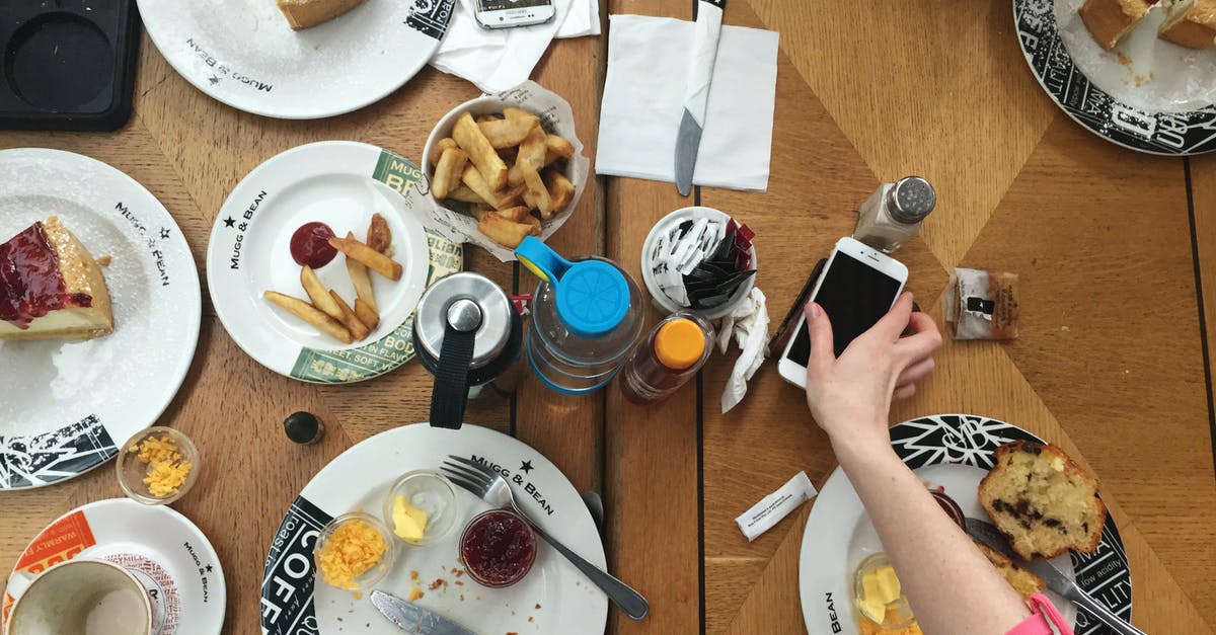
- the white napkin @ column 664, row 97 width (real) (cm): 15.4
- width of the table knife @ column 1051, row 576 (cm): 1.7
- approx. length of the fork @ column 506, row 499 (cm): 20.9
- the round white plate @ column 273, row 265 measured width (cm): 21.1
